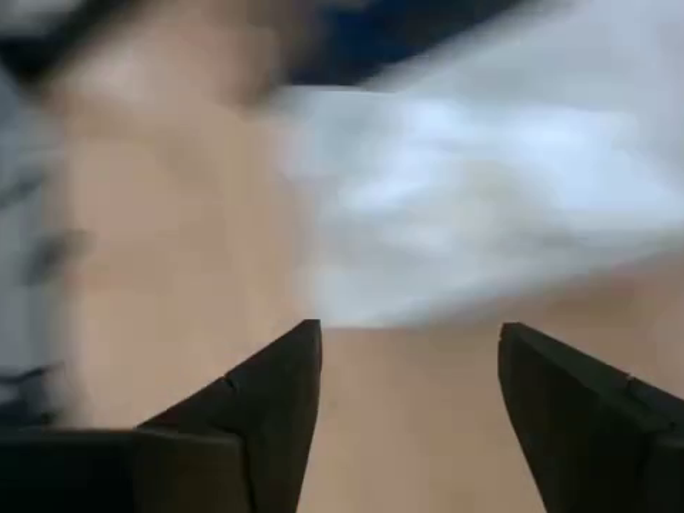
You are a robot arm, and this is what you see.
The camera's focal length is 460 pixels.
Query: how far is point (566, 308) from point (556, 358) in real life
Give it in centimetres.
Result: 16.6 cm
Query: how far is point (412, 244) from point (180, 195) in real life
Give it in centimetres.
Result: 19.4 cm
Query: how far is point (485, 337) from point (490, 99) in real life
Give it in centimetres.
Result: 12.6 cm
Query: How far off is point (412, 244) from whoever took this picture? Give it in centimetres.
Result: 26.7 cm
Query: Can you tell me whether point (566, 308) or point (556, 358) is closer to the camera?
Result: point (556, 358)
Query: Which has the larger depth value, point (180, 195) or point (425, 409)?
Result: point (180, 195)
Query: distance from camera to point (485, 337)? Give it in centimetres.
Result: 24.2 cm
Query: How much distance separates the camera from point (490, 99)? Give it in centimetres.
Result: 23.7 cm
